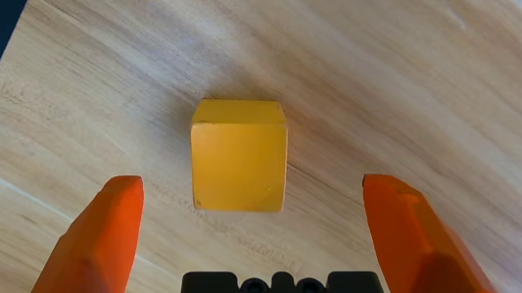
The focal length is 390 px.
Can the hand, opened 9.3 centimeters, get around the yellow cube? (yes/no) yes
